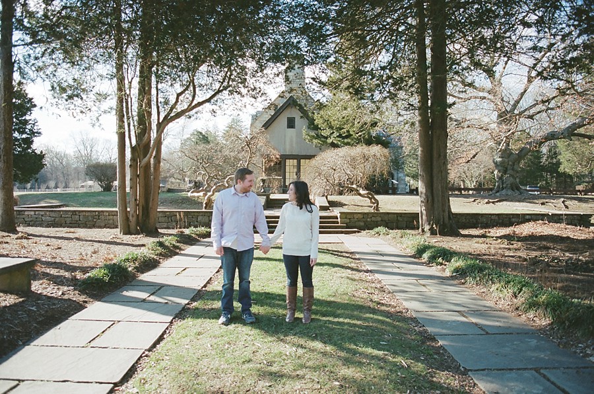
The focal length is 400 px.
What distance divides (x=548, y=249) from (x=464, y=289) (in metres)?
4.36

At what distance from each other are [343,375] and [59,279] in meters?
4.52

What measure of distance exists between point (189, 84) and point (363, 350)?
8568 mm

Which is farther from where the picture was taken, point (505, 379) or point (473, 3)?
point (473, 3)

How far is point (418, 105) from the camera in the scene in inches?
424

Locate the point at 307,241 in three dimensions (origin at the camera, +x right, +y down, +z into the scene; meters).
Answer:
(0.12, 0.48, 4.30)

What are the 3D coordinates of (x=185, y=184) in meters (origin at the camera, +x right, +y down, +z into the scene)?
(-12.01, -1.32, 42.94)

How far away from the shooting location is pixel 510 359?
344 cm

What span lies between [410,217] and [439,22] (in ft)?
24.4

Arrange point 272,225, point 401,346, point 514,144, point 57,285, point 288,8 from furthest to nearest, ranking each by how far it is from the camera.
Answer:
point 514,144 > point 272,225 > point 288,8 > point 57,285 > point 401,346

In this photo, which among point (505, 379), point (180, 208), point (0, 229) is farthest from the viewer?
point (180, 208)

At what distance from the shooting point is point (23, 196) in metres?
25.3

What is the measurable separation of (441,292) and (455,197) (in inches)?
765

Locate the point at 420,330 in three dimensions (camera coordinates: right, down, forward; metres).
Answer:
(1.31, 1.42, 4.24)

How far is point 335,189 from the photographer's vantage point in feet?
65.7

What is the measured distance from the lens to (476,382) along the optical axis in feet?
10.0

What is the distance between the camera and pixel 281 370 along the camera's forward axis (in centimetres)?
313

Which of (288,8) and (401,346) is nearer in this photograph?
(401,346)

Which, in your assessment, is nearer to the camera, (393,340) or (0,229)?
(393,340)

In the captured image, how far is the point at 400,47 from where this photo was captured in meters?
9.60

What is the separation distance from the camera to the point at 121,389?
288 centimetres

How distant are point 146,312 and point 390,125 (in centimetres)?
1301

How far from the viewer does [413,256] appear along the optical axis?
28.2 feet
